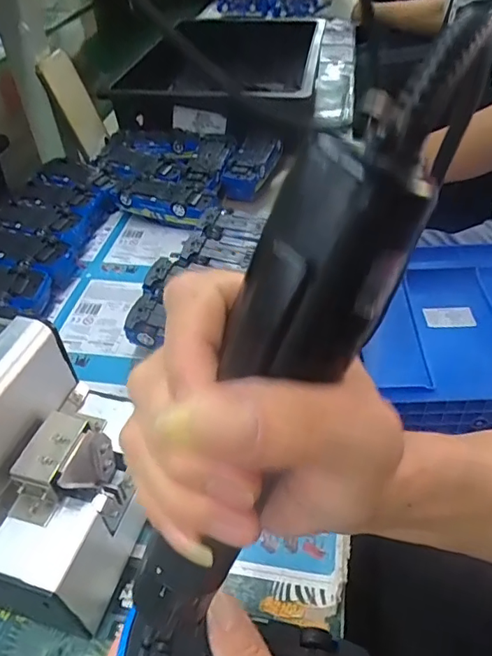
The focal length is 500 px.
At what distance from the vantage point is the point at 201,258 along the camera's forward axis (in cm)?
52.7

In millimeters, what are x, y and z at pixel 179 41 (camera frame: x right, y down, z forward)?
(-149, -638, 1126)

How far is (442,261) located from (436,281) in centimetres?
3.7

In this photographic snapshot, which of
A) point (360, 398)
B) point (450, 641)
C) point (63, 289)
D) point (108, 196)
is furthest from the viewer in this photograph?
point (108, 196)

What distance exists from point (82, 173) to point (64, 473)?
1.680ft

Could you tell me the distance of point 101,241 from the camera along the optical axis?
63.5cm

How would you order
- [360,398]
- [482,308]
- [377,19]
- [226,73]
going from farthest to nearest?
[377,19], [226,73], [482,308], [360,398]

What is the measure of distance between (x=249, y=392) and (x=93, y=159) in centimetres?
68.4

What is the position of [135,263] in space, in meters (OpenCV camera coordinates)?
(-0.130, -0.077, 0.598)

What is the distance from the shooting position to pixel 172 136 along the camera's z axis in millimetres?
766

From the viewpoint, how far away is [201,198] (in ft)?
2.051

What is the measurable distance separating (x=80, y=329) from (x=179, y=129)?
43.9 cm

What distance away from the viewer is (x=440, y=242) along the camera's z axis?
1.022m

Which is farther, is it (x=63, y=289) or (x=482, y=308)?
(x=482, y=308)

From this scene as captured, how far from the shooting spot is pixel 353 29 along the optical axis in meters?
1.425

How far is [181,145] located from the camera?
2.484 feet

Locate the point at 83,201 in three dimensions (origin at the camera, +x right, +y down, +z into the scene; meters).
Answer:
(-0.203, -0.159, 0.631)

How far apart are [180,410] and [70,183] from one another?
62.6cm

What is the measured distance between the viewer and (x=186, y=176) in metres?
0.670

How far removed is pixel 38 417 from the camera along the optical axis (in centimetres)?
31.3

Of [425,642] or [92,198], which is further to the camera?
[92,198]

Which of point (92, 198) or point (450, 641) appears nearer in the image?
point (450, 641)

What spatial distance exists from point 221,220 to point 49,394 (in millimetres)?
321
